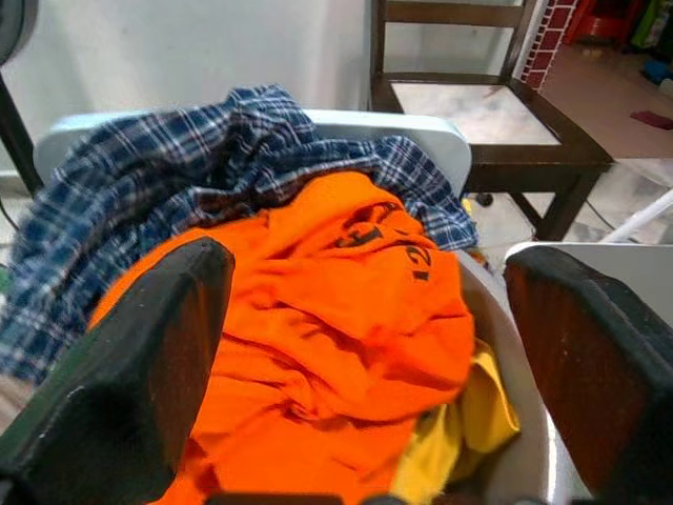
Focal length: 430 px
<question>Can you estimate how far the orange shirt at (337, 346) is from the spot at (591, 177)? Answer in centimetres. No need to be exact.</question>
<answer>76 centimeters</answer>
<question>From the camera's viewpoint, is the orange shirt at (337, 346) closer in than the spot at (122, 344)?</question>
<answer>no</answer>
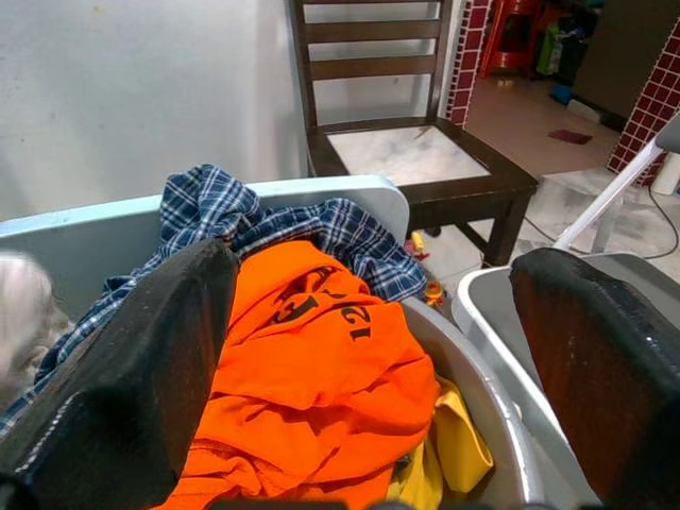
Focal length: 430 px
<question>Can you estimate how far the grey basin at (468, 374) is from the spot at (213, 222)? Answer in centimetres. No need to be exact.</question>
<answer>22 centimeters</answer>
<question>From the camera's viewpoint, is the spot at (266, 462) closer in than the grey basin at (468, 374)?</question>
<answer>yes</answer>
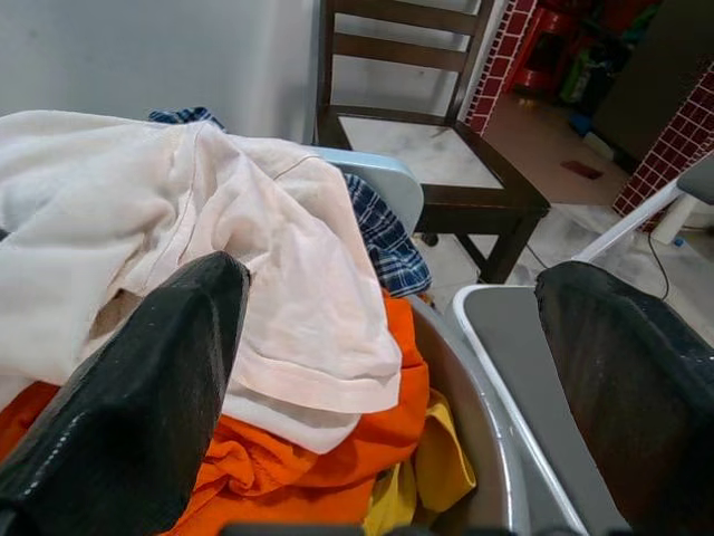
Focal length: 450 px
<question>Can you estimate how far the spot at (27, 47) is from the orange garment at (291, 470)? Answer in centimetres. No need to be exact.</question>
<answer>107 centimeters</answer>
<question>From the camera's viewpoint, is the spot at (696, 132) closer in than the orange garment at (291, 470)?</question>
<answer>no</answer>
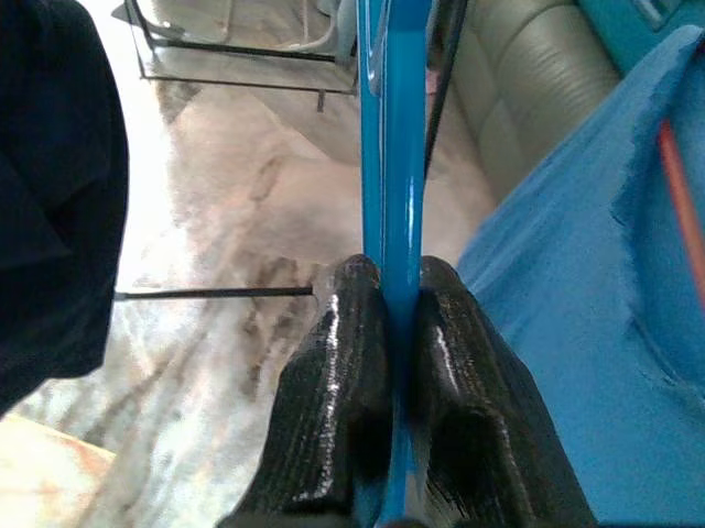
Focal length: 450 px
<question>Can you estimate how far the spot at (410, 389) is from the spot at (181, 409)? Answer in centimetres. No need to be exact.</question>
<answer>77 centimeters</answer>
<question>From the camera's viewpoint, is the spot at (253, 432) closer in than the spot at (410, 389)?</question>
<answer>no</answer>
